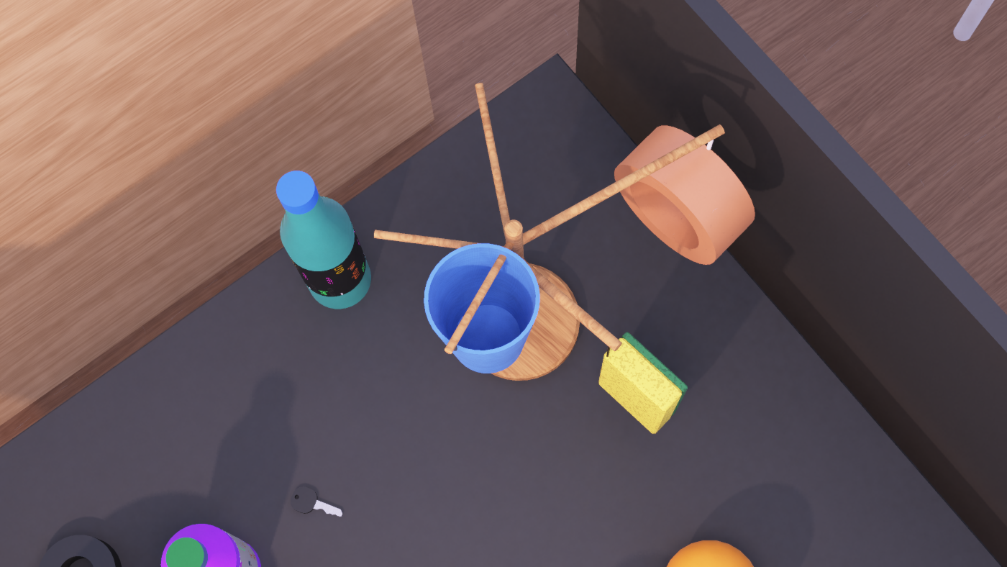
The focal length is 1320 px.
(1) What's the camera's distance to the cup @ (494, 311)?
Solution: about 107.4 cm
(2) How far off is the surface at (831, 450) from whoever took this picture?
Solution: about 118.3 cm
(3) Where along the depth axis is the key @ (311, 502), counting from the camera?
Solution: about 117.9 cm
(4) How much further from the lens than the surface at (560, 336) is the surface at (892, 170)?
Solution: about 82.5 cm
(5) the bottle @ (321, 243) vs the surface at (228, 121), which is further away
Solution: the surface at (228, 121)
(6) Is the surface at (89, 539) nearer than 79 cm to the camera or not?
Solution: nope
